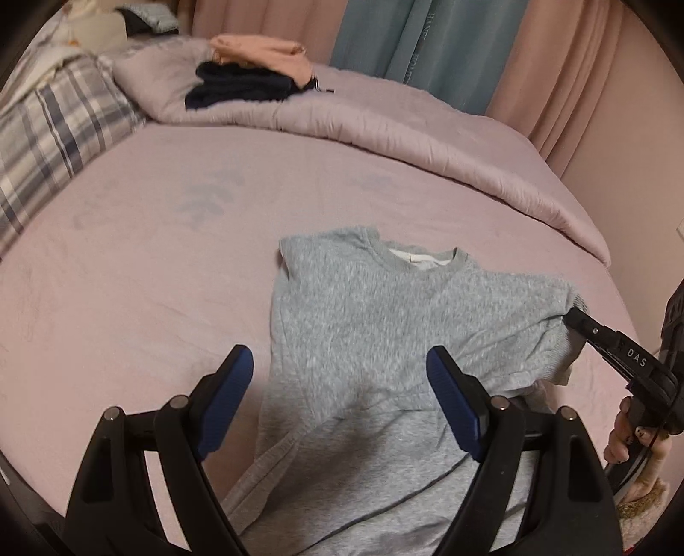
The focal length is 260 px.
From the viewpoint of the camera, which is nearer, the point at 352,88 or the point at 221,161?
the point at 221,161

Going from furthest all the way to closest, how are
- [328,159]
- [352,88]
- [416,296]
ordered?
[352,88], [328,159], [416,296]

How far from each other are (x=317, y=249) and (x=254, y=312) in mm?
84

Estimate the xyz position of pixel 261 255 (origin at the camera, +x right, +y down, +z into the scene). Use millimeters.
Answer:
(-89, -30, 274)

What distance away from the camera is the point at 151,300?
0.685ft

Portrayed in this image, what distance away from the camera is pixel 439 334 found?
230mm

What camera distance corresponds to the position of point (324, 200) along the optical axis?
1.178 feet

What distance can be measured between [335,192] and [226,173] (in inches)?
6.90

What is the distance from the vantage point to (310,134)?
19.47 inches

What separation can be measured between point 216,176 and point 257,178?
6.7cm

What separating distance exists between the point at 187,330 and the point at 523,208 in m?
0.687

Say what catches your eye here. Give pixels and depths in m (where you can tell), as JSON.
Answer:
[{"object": "pink duvet", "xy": [384, 128], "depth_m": 0.465}, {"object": "small grey sweatshirt", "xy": [384, 324], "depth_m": 0.222}, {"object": "peach garment", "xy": [260, 51]}, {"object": "plaid pillow", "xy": [51, 145]}, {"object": "pink bed sheet", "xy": [149, 256], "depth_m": 0.238}, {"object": "dark blue garment", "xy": [240, 87], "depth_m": 0.412}]

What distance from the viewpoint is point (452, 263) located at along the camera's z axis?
32.4 cm

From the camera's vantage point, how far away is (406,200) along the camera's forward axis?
1.336 ft

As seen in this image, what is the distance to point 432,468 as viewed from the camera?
0.163 metres

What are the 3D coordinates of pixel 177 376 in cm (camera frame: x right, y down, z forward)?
(-13.7, 7.8, 17.6)

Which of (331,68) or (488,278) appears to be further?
(331,68)

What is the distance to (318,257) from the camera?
0.791ft
